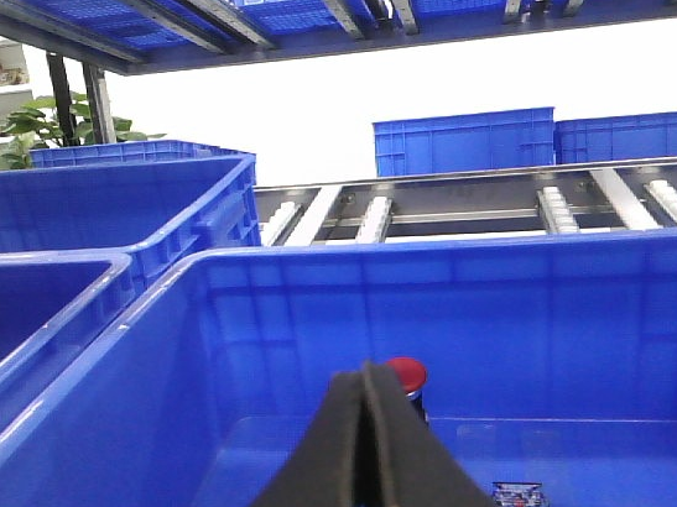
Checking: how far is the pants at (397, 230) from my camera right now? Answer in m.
The camera can't see the pants from here.
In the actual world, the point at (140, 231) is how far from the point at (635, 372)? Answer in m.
Best guess: 0.587 metres.
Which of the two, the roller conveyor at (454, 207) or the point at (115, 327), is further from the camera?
The more distant is the roller conveyor at (454, 207).
